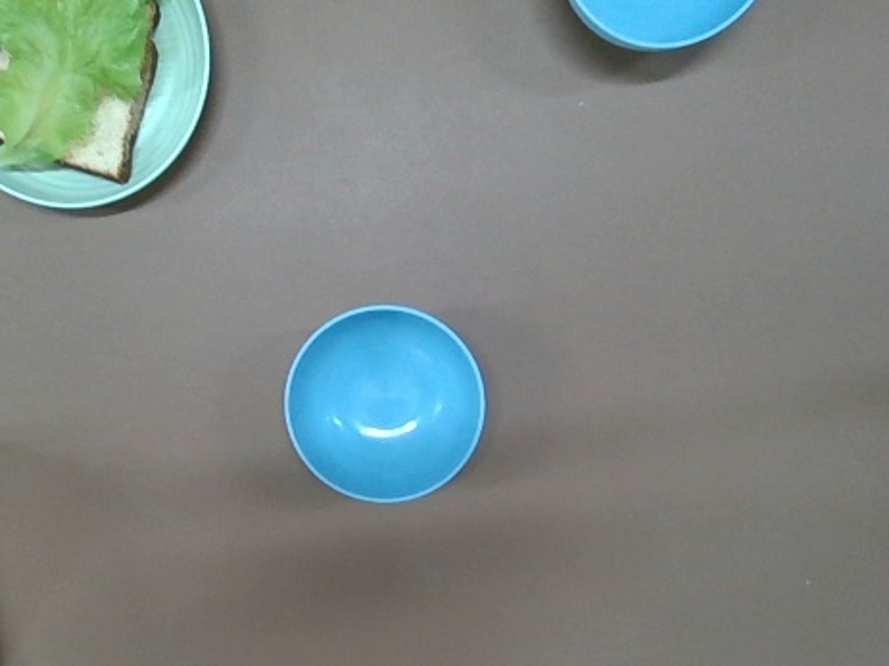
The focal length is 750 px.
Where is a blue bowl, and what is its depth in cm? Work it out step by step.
Pixel: (383, 400)
Edge pixels: (285, 404), (484, 404)
Span in pixels = 484 - 285 = 199 px
Real span ≈ 13.6 cm
Depth = focal length · real span / span in pixels = 750 · 13.6 / 199 = 51.3 cm
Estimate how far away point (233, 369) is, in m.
0.556
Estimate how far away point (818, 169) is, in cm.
51.4
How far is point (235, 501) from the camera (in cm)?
57.4
